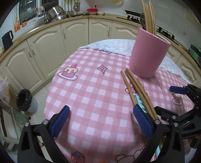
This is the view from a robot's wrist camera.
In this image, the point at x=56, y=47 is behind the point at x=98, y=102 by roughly 0.633 metres.
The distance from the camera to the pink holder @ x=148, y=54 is 0.127 metres.
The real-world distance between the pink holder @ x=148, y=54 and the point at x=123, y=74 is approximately 0.075 metres.
